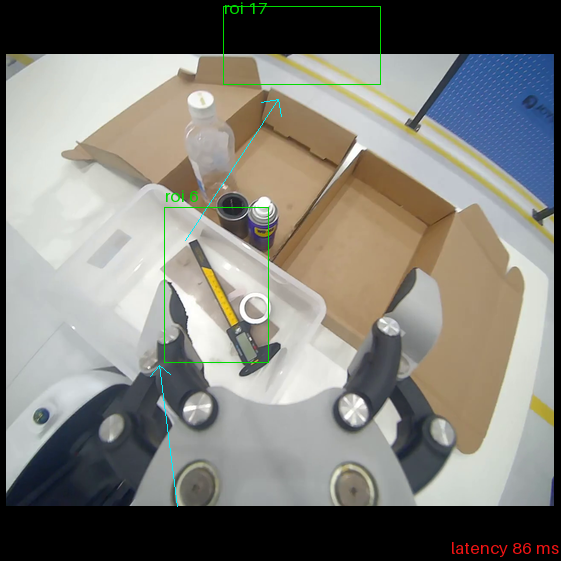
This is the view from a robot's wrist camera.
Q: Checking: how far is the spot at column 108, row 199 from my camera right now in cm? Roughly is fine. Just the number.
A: 37
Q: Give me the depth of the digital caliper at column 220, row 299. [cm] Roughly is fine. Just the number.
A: 33
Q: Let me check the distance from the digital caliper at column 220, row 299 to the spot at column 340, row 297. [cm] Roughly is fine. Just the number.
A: 20
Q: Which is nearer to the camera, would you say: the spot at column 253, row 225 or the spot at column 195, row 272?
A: spot at column 253, row 225
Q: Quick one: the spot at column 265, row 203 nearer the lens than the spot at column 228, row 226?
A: Yes.
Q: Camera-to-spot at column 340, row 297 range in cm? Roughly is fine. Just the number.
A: 36
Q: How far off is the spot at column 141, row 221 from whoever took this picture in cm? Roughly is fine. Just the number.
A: 30
